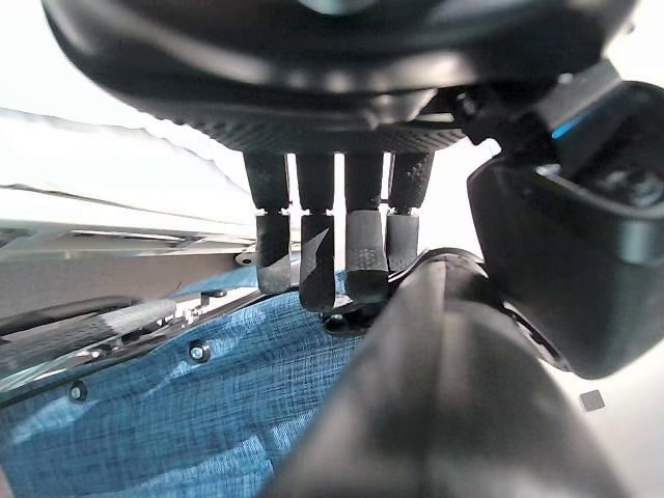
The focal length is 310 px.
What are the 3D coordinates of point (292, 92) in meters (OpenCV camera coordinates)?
(-0.009, -0.029, 0.054)

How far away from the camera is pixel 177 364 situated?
0.214 meters

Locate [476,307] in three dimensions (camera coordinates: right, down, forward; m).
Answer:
(0.030, 0.011, 0.072)

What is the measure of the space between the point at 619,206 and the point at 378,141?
53 mm

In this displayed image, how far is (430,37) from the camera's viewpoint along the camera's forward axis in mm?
44

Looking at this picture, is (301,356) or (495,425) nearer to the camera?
(495,425)

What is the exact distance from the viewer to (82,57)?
4.7cm

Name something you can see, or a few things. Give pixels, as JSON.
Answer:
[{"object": "blue seat cloth", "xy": [187, 416]}, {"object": "dark grip", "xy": [436, 383]}]

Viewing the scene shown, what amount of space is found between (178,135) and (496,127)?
307 mm

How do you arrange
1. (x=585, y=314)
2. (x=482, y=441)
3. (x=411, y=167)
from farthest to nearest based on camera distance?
1. (x=411, y=167)
2. (x=585, y=314)
3. (x=482, y=441)

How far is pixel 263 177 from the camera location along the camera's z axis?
120 mm

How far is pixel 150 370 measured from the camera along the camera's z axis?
21.6cm

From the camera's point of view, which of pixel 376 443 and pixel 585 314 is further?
pixel 585 314

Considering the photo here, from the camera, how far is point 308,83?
0.170ft

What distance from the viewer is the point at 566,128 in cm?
5.4

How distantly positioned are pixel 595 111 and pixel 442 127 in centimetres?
3.0

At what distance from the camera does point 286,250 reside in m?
0.132

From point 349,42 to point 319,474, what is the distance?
6.0 cm
